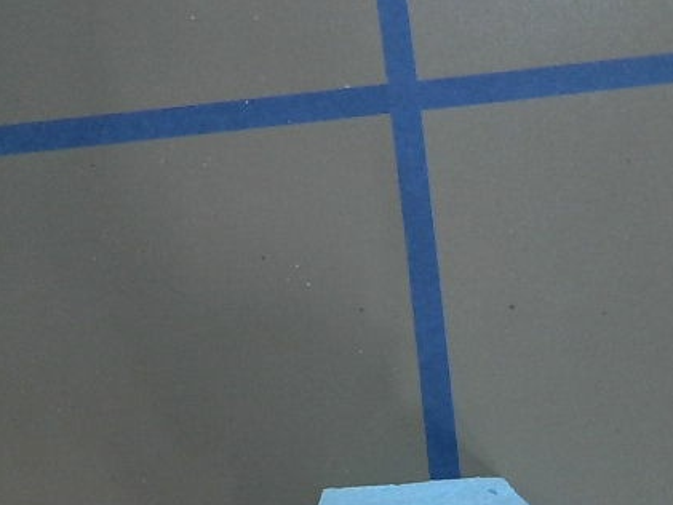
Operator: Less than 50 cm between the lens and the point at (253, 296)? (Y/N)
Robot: Y.
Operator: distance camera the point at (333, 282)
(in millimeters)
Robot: Approx. 244 mm.
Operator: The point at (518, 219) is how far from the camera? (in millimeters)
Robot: Approx. 243 mm.
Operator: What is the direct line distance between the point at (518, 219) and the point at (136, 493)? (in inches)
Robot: Approx. 6.0 in.
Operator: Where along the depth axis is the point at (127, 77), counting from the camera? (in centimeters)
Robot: Approx. 25.5 cm.
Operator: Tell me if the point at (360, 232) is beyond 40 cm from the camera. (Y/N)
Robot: N.
